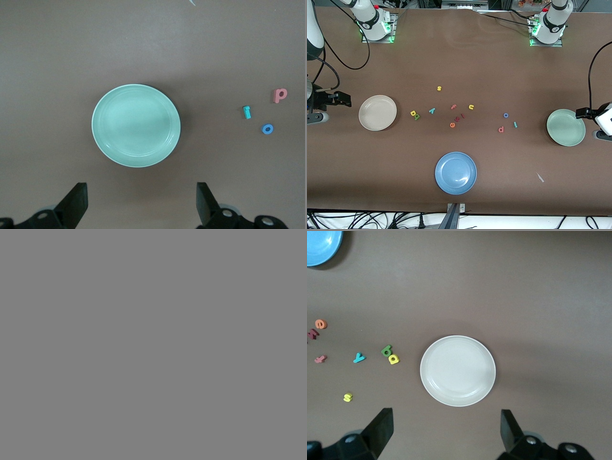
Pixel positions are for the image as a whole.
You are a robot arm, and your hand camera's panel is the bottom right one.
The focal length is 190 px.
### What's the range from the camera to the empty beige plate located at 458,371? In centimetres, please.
Roughly 50.4 centimetres.

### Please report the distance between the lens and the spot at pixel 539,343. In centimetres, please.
47.6 centimetres or so.

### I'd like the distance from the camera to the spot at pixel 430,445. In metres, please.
Roughly 0.571 metres from the viewpoint.

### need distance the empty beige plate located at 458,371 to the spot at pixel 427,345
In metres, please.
About 0.108 metres, straight-line.

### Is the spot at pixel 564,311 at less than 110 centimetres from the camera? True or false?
True.

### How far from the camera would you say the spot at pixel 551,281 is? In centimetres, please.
It's 44.1 centimetres away.

